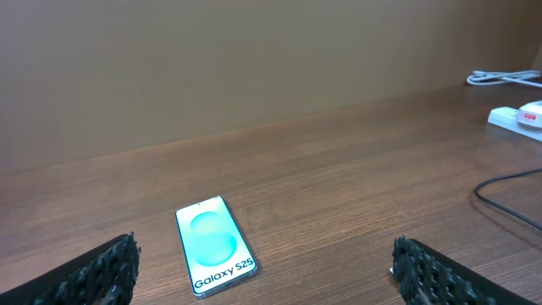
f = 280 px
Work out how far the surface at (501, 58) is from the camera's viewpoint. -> 78.6 cm
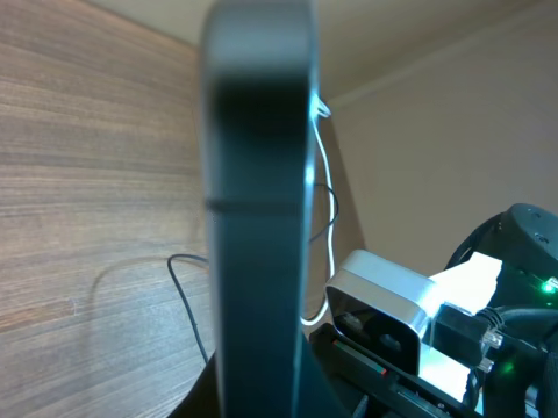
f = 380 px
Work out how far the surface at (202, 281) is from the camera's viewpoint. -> 52.1 cm
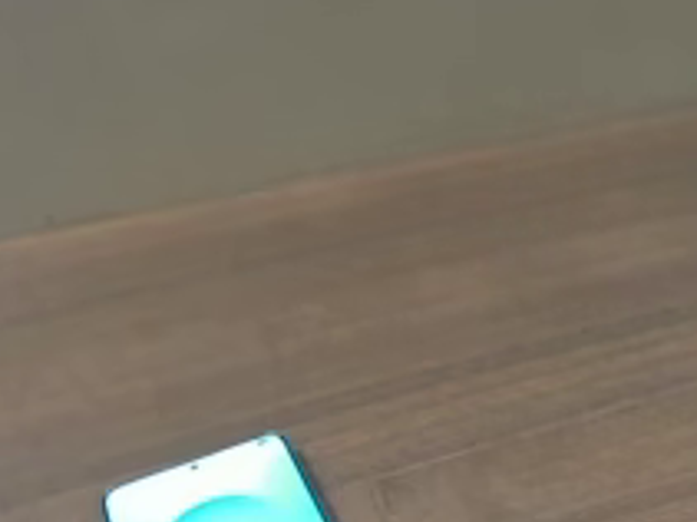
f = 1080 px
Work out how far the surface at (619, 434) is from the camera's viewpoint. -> 39.3 cm
